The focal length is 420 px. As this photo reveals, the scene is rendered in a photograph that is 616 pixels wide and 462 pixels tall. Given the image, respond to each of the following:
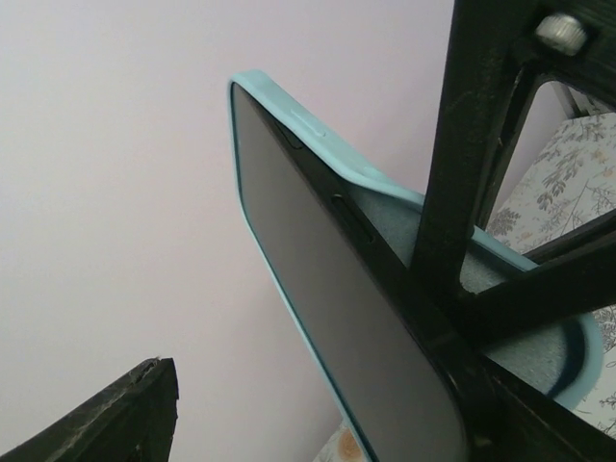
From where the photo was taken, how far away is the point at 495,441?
0.074 meters

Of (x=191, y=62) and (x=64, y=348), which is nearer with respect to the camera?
(x=64, y=348)

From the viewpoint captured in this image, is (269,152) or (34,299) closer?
(269,152)

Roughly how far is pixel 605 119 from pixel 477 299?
0.564 meters

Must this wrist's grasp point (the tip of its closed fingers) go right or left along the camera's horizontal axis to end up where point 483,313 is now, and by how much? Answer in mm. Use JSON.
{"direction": "right", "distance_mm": 37}

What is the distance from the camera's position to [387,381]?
0.327ft

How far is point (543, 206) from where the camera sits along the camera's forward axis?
1.580ft

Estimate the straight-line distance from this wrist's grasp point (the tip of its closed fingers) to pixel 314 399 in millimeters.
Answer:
379

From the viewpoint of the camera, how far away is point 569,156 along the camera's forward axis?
0.514m

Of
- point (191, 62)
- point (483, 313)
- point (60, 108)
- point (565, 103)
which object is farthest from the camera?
point (565, 103)

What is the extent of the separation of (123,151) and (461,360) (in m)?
0.337

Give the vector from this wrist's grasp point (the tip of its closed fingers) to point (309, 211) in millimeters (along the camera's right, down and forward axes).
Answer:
(-1, -39, 17)

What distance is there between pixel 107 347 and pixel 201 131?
20.4 centimetres

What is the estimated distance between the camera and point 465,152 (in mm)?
78

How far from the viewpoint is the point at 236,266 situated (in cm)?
39.6

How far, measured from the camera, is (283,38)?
15.74 inches

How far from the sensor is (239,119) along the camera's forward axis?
0.149 meters

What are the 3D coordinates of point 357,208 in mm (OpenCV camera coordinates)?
(12, -5, 100)

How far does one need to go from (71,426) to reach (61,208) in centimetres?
31.5

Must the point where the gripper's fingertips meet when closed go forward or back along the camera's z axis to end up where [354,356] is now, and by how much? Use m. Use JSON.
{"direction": "forward", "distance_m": 0.021}

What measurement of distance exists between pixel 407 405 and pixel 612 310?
339mm

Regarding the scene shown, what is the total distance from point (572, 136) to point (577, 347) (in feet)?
1.819

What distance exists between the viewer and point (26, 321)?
32.4 cm

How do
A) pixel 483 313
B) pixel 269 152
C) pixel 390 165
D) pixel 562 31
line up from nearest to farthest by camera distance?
pixel 562 31 < pixel 483 313 < pixel 269 152 < pixel 390 165

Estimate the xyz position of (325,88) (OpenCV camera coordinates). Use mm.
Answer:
(18, -145, 423)

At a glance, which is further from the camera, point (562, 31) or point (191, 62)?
point (191, 62)

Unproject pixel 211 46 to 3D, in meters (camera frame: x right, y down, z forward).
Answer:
(-0.087, -0.165, 0.370)
